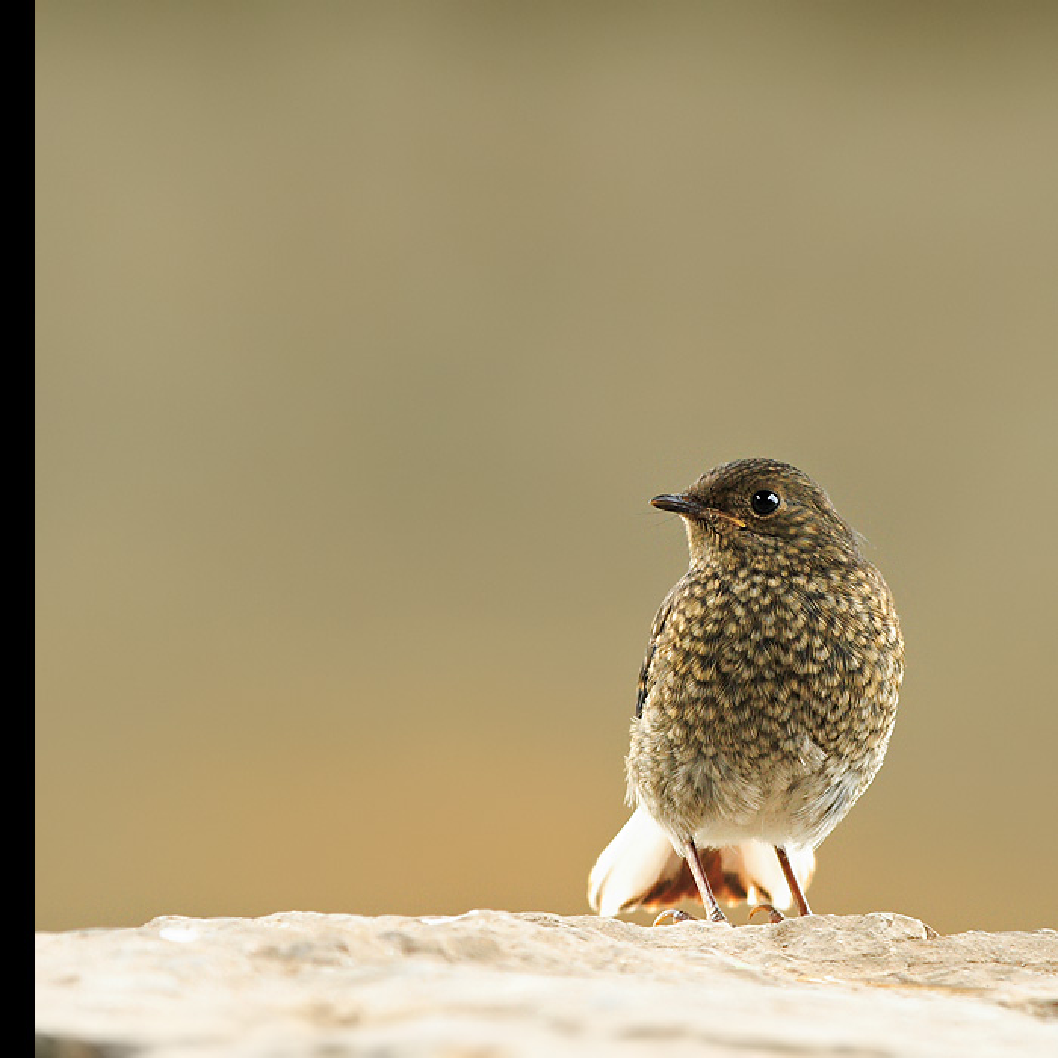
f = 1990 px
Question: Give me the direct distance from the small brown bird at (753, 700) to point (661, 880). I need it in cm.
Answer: About 6.9cm apart.

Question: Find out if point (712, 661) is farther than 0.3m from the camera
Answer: yep

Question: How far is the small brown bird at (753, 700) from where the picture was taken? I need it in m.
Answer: About 0.390m from the camera.

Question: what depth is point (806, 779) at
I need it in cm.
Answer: It's about 39.3cm away.

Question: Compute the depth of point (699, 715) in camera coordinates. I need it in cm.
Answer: 39.4cm.

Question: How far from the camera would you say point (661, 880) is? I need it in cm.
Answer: 44.1cm or so.

